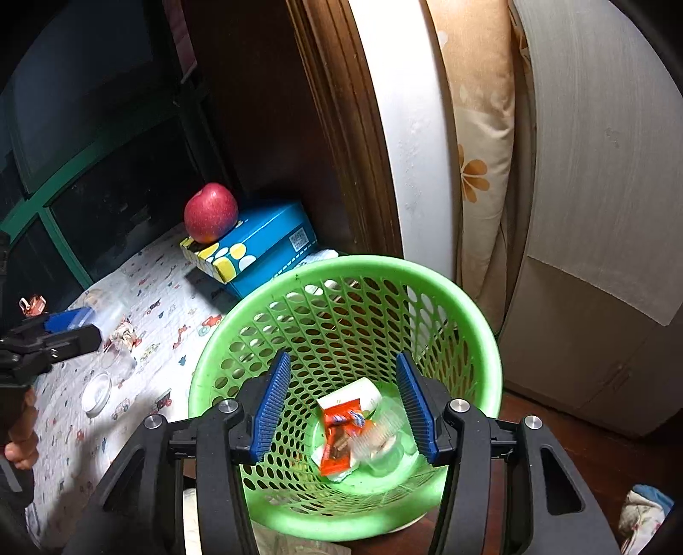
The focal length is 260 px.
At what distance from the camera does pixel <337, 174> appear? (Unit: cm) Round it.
about 29 cm
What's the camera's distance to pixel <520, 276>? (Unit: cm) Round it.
about 43 cm
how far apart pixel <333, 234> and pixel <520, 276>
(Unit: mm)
about 374 mm
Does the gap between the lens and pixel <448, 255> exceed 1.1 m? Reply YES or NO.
NO
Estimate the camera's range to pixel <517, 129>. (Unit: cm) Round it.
about 39 cm
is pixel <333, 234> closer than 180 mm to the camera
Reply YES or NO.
NO
